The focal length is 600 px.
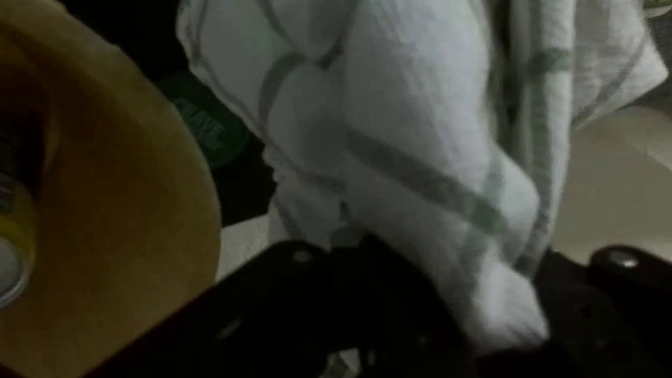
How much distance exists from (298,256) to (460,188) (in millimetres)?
35

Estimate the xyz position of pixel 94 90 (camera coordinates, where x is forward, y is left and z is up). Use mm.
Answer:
(293, 121, 49)

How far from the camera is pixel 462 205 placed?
0.120 meters

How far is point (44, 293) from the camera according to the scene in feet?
1.232

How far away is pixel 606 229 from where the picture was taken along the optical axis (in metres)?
0.465

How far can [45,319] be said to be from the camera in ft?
1.217

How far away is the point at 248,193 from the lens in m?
0.492

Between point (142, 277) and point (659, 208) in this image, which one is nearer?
point (142, 277)

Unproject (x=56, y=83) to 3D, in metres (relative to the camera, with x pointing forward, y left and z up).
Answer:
(0.344, 0.165, 0.062)

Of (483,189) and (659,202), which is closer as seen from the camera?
(483,189)

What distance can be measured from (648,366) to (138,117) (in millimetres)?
218

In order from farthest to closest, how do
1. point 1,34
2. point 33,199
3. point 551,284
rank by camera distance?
point 1,34 → point 33,199 → point 551,284

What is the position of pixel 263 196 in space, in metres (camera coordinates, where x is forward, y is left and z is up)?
(0.497, 0.060, -0.006)

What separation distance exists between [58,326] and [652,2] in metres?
0.492

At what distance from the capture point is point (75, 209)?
14.69 inches

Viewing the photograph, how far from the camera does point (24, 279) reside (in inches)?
10.71

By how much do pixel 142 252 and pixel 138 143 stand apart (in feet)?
0.272

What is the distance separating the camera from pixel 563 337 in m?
0.095

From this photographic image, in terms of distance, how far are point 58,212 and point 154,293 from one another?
92 millimetres

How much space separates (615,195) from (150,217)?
36.1 centimetres

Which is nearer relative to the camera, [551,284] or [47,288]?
[551,284]

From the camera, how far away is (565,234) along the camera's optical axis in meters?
0.467

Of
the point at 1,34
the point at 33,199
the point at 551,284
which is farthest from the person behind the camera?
the point at 1,34
